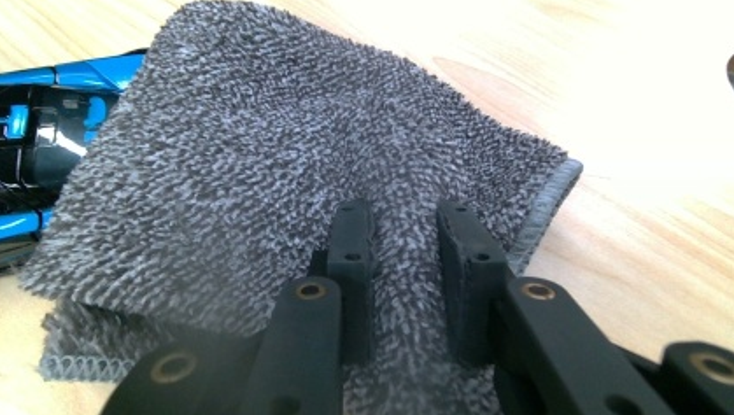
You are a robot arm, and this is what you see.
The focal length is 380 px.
- distance from camera to the grey cloth at (x=286, y=163)?
- Approx. 0.099 m.
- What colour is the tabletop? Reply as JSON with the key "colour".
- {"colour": "light beige"}
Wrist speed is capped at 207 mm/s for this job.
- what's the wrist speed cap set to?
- 207 mm/s
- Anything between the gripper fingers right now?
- Yes, part of a fuzzy grey cloth is between the fingers.
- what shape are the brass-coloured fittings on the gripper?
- round, ring-like
- What distance is the point at (x=293, y=195) from the camera at?
- Approx. 0.095 m.
